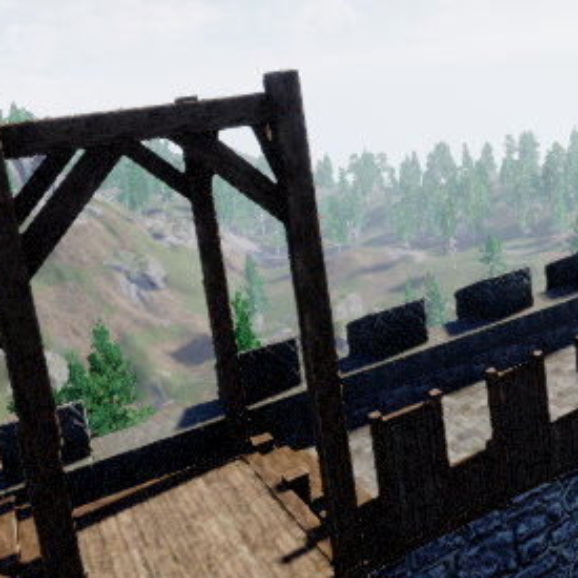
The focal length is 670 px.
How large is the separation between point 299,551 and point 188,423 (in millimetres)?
4011

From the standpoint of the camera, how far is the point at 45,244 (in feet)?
21.1

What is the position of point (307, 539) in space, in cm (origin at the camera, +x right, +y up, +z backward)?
(29, -327, -950)

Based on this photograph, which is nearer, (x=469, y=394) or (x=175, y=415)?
(x=175, y=415)

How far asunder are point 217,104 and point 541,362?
22.5 feet

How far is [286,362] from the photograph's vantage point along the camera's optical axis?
13.2 m

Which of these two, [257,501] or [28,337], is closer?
[28,337]

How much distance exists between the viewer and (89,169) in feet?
21.1

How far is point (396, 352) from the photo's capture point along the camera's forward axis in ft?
46.6

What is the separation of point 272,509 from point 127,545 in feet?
6.72

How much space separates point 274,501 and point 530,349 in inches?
304

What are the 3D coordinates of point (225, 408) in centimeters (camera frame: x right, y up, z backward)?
(-102, -195, -1181)

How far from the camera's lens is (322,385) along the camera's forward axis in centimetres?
779

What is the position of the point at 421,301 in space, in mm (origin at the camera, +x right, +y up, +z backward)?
(2831, -217, -14233)

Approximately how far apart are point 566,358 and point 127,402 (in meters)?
40.7

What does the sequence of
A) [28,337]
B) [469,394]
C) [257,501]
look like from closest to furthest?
[28,337]
[257,501]
[469,394]

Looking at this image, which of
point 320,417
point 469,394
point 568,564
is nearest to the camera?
point 320,417

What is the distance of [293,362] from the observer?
43.6ft

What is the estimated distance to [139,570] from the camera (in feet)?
31.3

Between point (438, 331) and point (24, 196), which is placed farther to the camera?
point (438, 331)

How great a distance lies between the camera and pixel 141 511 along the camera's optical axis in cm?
1086

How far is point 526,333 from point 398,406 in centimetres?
361

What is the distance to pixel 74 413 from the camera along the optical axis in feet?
38.8
